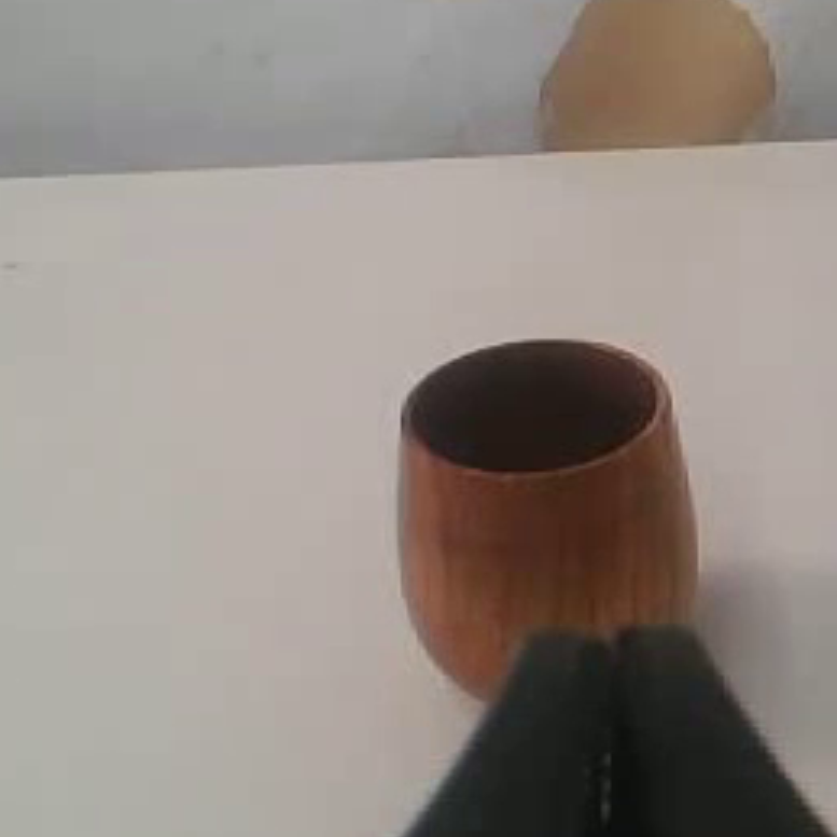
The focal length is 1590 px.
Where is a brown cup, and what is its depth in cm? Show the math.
Position in the image: (544, 502)
Opposite edges: (403, 539), (687, 480)
Span in the image = √((687 − 403)² + (539 − 480)²) = 290 px
Physical span ≈ 6.9 cm
Depth = focal length × physical span / span in the image = 1590 × 6.9 / 290 = 37.8 cm
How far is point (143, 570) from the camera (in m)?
0.466
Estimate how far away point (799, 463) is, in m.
0.493
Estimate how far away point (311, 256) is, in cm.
63.9
